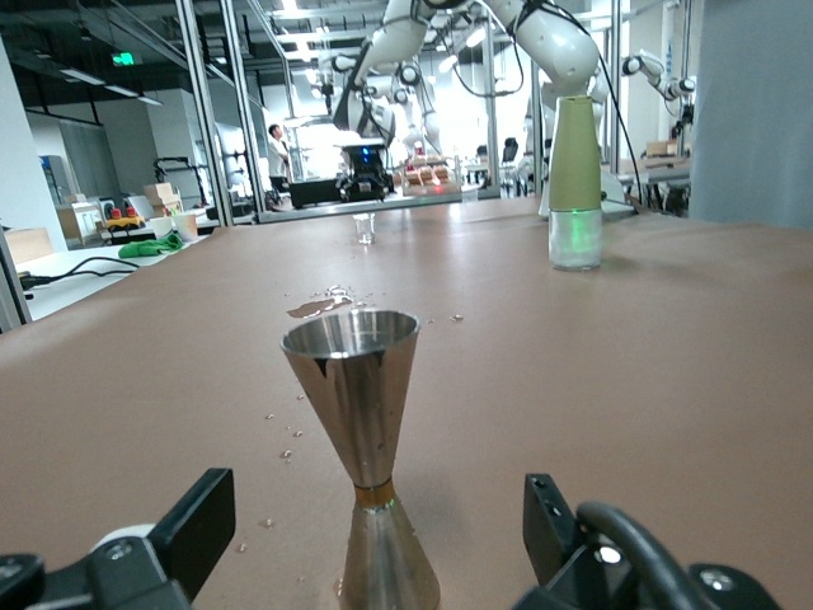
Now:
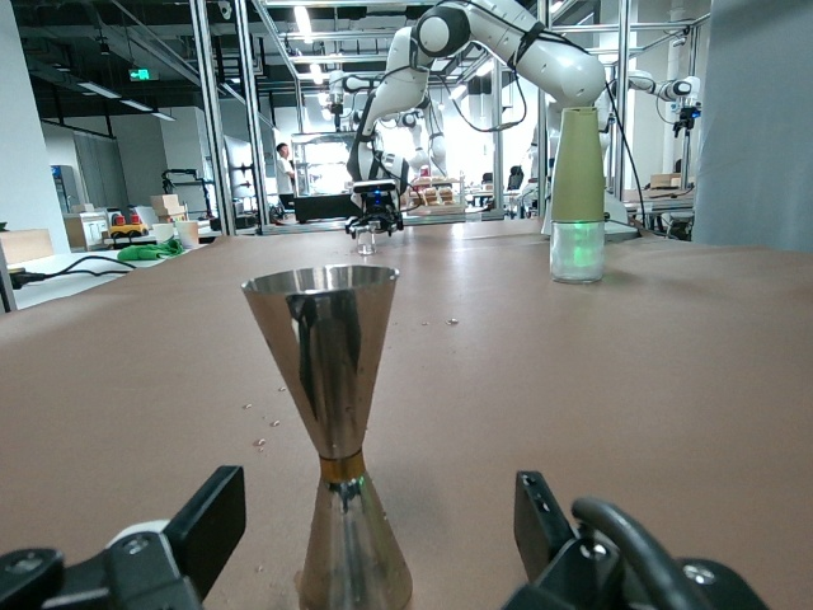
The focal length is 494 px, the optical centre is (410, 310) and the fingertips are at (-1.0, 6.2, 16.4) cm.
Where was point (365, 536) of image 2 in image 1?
[397, 552]
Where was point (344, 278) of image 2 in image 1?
[369, 326]
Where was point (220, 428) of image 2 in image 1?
[246, 441]
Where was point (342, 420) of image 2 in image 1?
[374, 455]
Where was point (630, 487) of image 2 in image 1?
[636, 486]
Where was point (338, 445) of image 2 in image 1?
[371, 476]
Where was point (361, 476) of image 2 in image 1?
[392, 499]
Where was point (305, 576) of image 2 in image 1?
[345, 587]
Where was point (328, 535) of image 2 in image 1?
[364, 553]
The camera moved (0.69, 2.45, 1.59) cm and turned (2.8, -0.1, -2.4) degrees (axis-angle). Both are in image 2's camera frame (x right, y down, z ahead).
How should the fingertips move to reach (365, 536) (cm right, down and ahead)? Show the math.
In image 1: (397, 552)
Lens distortion: small
Without the rotation = (397, 552) rotated by (-2.8, 0.1, 2.4) degrees = (387, 582)
Shift in y = 582 − 536 = 46 px
Pixels from centre = 582 − 310 = 272 px
Depth = (focal length × move down − pixels from centre × move ahead) / shift = (494 × 2.45 − 272 × 1.59) / 46 = (1210.3 − 432.48) / 46 = 777.82 / 46 = 16.9 cm
Right of the camera = (x − centre x) × depth / focal length = (365 − 410) × 16.9 / 494 = -1.5 cm
Down from the camera = (y − centre y) × depth / focal length = (536 − 310) × 16.9 / 494 = 7.7 cm
Offset = (right, down, depth) − fingertips = (-1.5, 7.7, 16.9) − (-1.0, 6.2, 16.4) = (-0.5, 1.5, 0.5) cm
Between the fingers? maybe
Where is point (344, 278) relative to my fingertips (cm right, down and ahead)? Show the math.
In image 1: (369, 326)
Lens distortion: small
Without the rotation = (369, 326) rotated by (-2.8, 0.1, 2.4) degrees = (369, 348)
Shift in y = 348 − 278 = 70 px
Pixels from centre = 348 − 310 = 38 px
Depth = (focal length × move down − pixels from centre × move ahead) / shift = (494 × 2.45 − 38 × 1.59) / 70 = (1210.3 − 60.42) / 70 = 1149.88 / 70 = 16.4 cm
Right of the camera = (x − centre x) × depth / focal length = (344 − 410) × 16.4 / 494 = -2.2 cm
Down from the camera = (y − centre y) × depth / focal length = (278 − 310) × 16.4 / 494 = -1.1 cm
Offset = (right, down, depth) − fingertips = (-2.2, -1.1, 16.4) − (-1.0, 6.2, 16.4) = (-1.2, -7.3, 0.0) cm
Between the fingers? no
